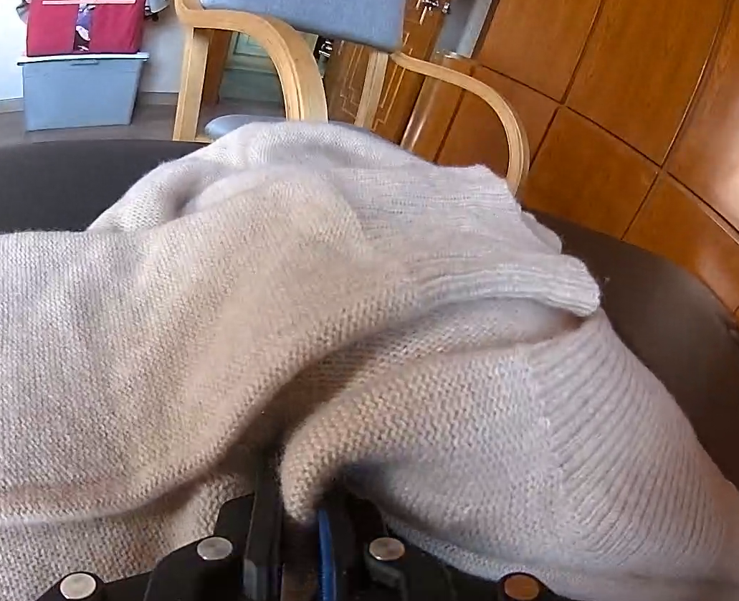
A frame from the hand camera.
- please estimate depth for the point at <221, 61>
Tell me briefly.
- From the viewpoint of this photo, the point at <221, 61> is 81.8 inches away.
- Tell me the distance between the point at <220, 46> and the point at <221, 61>. Tell me briefly.
- From the point at <220, 46> to the point at <221, 61> it is 3.8 inches.
- Give me the range from the camera to the point at <395, 368>. Tell me briefly.
- From where the picture was taken, the point at <395, 368> is about 4.2 inches away.
- I'd like the distance from the camera to the point at <304, 470>. Tell me briefly.
- The point at <304, 470> has a depth from the camera of 3.6 inches.
